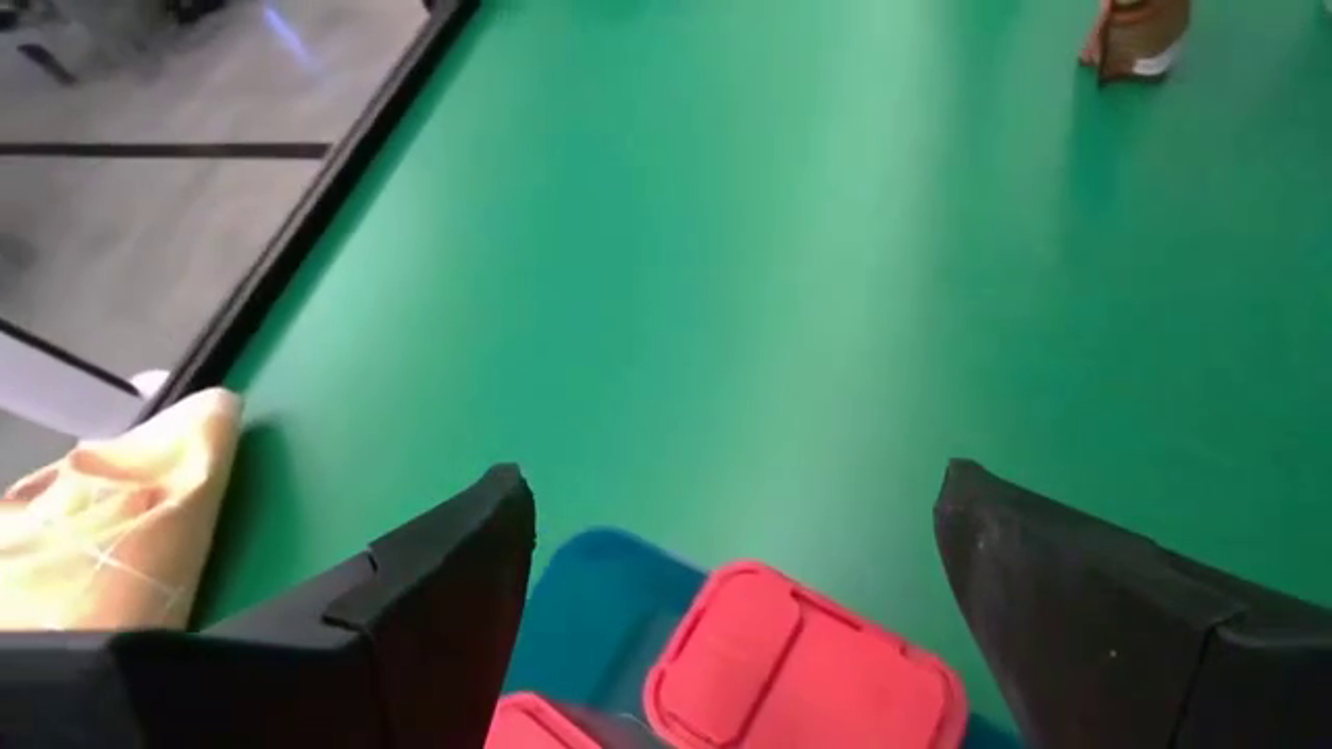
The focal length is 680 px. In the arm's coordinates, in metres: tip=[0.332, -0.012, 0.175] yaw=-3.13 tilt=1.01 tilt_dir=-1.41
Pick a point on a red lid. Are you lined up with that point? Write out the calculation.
Red lid: pixel (783, 675)
Going straight down, the gripper lands at: (777, 622)
Error right in the picture ≈ 0.000 m
Error up in the picture ≈ -0.011 m
Picture right, in the arm's axes = (cos(yaw), sin(yaw)) = (cos(-3.13), sin(-3.13)) = (-1.000, -0.012)
Picture up, in the arm's axes = (-sin(yaw), cos(yaw)) = (0.012, -1.000)
Move = error right × picture right + error up × picture up = 0.000 × (-1.000, -0.012) + (-0.011) × (0.012, -1.000) = (0.000, 0.011) m
Target = tip + move = (0.332, -0.012) + (0.000, 0.011) = (0.332, -0.001) m
Distance to move = √(0.000² + 0.011²) = 0.011 m
Lined up (within 0.02 m)? 0.011 < 0.02, so yes
